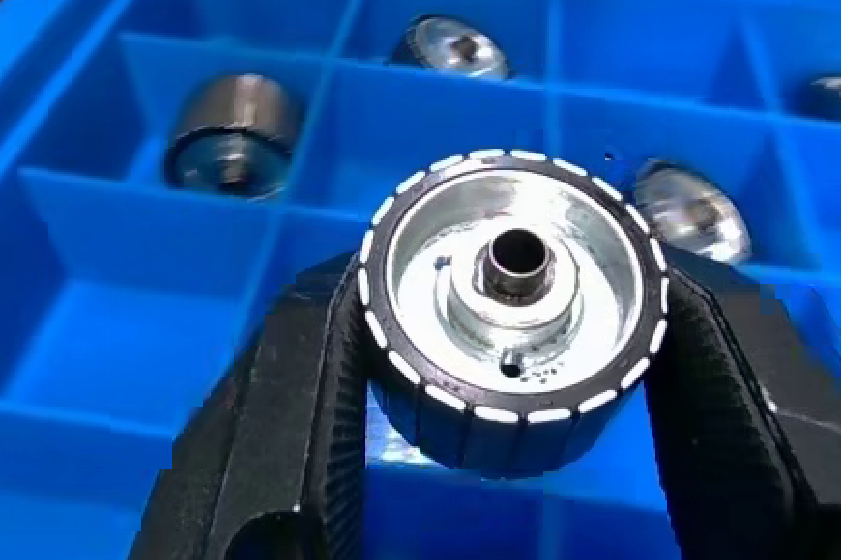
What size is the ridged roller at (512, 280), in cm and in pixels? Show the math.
True size ≈ 3.6 cm
Edges: (512, 153), (512, 476)
Size in pixels = 476 − 153 = 323 px
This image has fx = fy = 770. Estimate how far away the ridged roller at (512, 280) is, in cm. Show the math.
Depth = focal length × true size ÷ size in pixels = 770 × 3.6 ÷ 323 = 8.6 cm
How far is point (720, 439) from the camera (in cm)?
7.0
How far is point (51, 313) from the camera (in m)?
0.15
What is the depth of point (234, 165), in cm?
16.8
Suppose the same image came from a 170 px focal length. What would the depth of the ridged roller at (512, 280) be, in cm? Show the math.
Depth = focal length × true size ÷ size in pixels = 170 × 3.6 ÷ 323 = 1.9 cm
